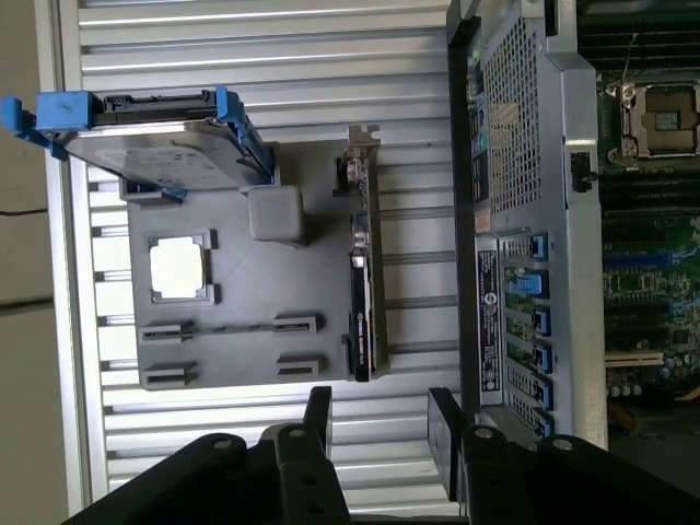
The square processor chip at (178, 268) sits 36 cm from the camera.
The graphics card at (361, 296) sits 30 cm from the camera.
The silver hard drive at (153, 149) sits 25 cm from the camera.
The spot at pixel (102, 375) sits 38 cm from the camera.
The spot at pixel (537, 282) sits 24 cm from the camera.
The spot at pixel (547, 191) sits 23 cm from the camera.
